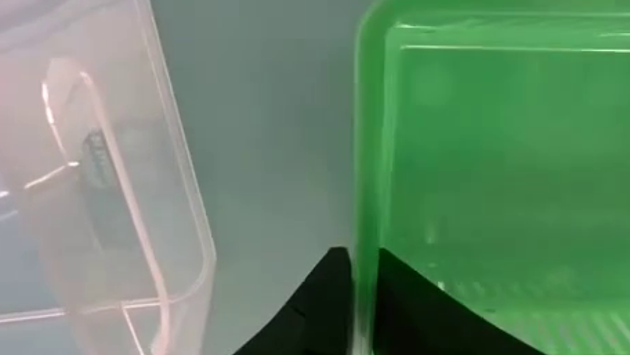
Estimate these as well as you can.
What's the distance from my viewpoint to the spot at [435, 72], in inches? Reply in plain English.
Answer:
The distance between the lens and the spot at [435, 72] is 4.9 inches.
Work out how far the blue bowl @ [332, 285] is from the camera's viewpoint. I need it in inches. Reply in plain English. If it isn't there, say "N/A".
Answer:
N/A
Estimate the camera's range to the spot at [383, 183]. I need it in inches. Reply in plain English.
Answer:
Along the camera's viewing axis, the spot at [383, 183] is 5.3 inches out.
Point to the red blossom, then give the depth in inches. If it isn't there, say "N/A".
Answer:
N/A
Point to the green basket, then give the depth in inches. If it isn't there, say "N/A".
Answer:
[564, 158], 5.1 inches
